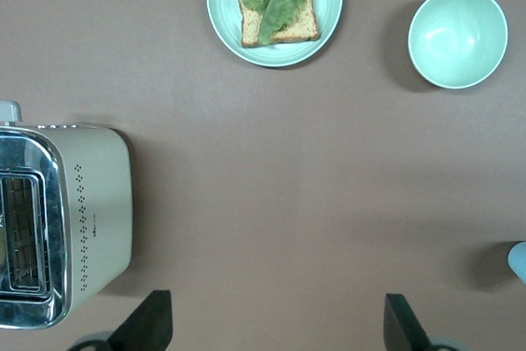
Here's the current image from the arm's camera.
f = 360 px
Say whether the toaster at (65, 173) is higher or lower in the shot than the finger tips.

higher

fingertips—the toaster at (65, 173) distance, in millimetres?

380 millimetres

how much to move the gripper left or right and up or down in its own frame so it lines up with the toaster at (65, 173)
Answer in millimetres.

left 269 millimetres / up 43 millimetres

